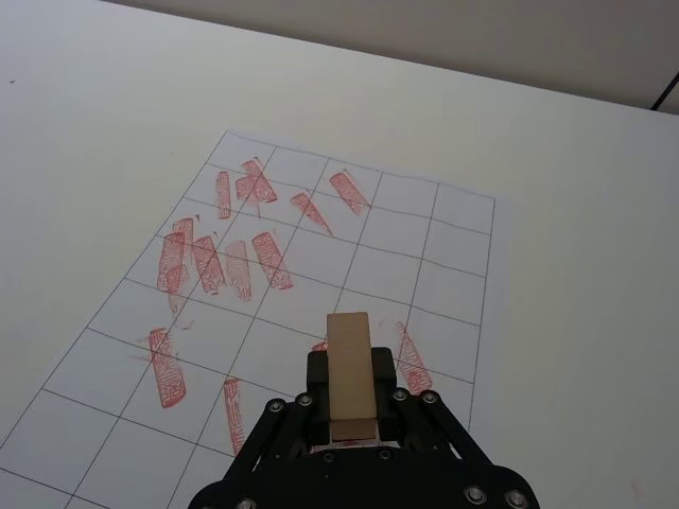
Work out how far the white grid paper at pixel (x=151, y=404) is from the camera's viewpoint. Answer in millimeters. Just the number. 198
